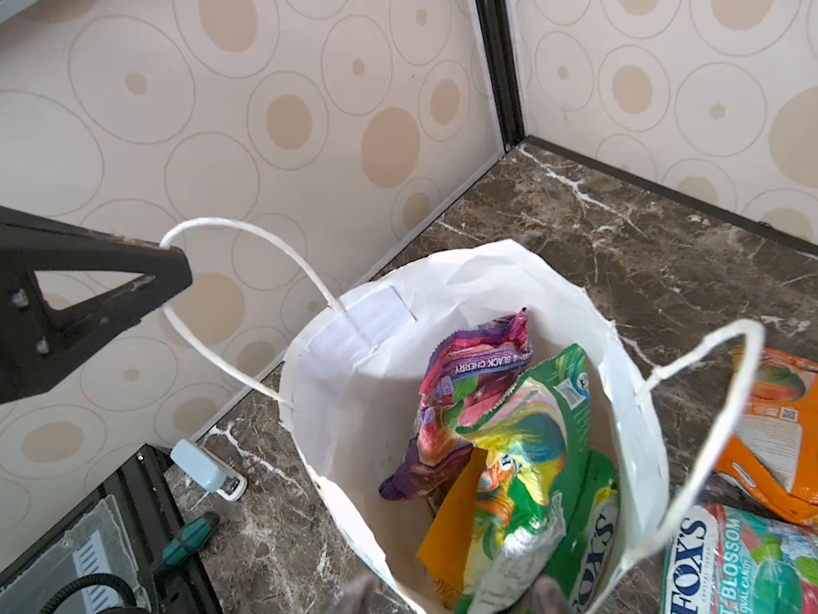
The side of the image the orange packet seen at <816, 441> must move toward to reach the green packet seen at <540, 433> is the left.
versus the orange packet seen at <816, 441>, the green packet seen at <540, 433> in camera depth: closer
